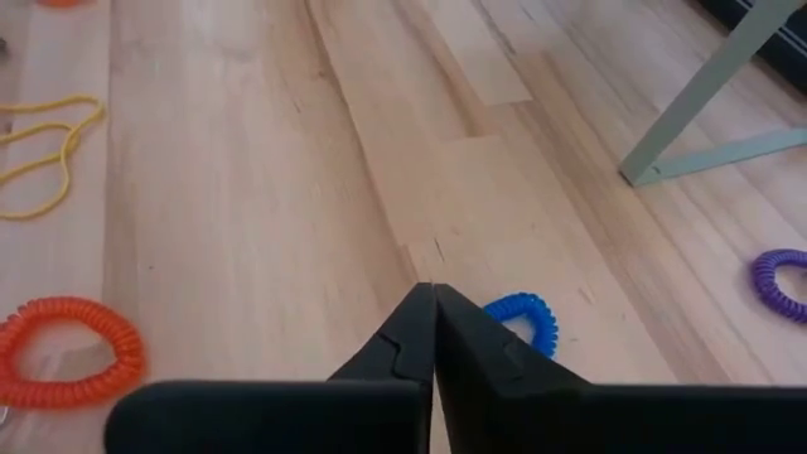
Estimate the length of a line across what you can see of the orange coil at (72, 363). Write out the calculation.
Actual size ~ 4.4 cm
Endpoints: (72, 298), (72, 406)
Apparent size = 406 - 298 = 108 px
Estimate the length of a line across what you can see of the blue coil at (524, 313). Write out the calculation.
Actual size ~ 3.0 cm
Endpoints: (503, 298), (556, 337)
Apparent size = sqrt((556 - 503)**2 + (337 - 298)**2) = 66 px
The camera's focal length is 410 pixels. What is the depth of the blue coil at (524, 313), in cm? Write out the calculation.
Distance from the camera = focal length * actual size / apparent size = 410 * 3.0 / 66 = 18.6 cm
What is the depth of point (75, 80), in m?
0.246
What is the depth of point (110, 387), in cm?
15.7
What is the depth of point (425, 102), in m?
0.277
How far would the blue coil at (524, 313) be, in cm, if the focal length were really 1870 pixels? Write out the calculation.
Distance from the camera = focal length * actual size / apparent size = 1870 * 3.0 / 66 = 85.0 cm
